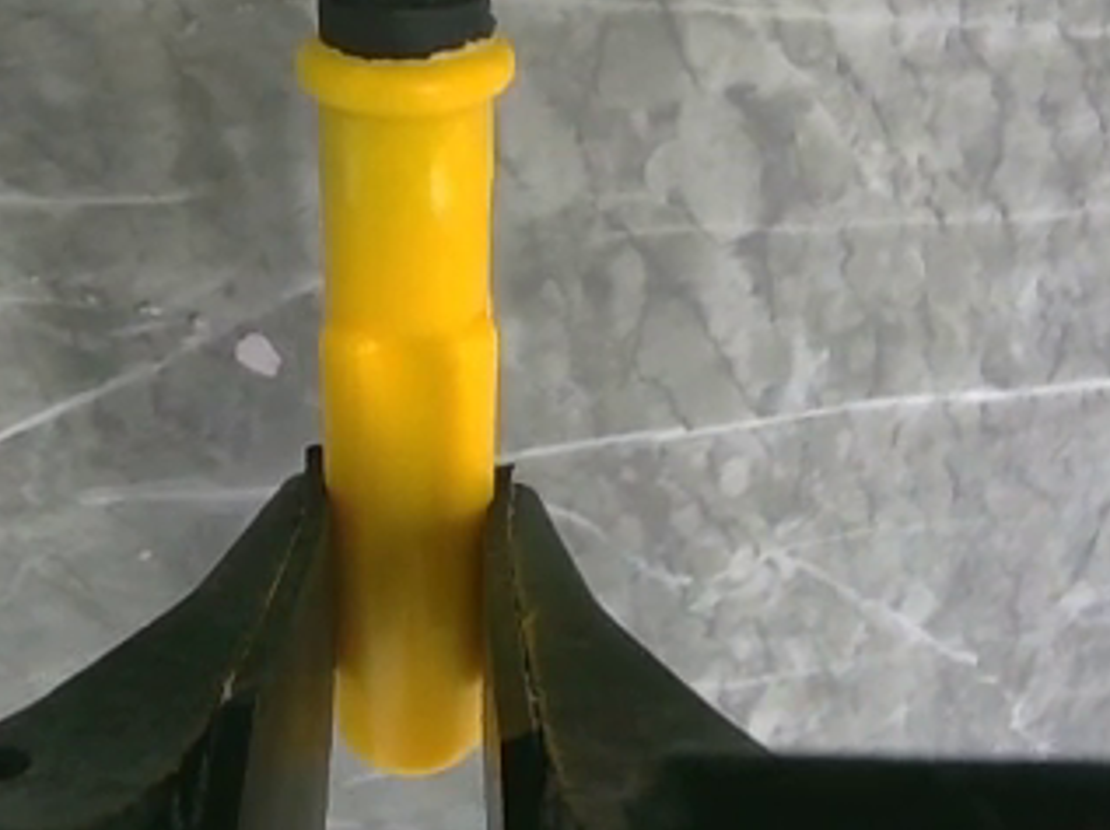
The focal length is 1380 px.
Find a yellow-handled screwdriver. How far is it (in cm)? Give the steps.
Location: (404, 64)
Edge pixels: (320, 136), (492, 144)
Size in the image = √((492 - 320)² + (144 - 136)²) = 172 px
Real size ≈ 1.5 cm
Depth = focal length × real size / size in the image = 1380 × 1.5 / 172 = 12.0 cm
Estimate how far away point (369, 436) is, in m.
0.128
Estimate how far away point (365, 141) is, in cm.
11.6
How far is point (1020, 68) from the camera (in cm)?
21.4
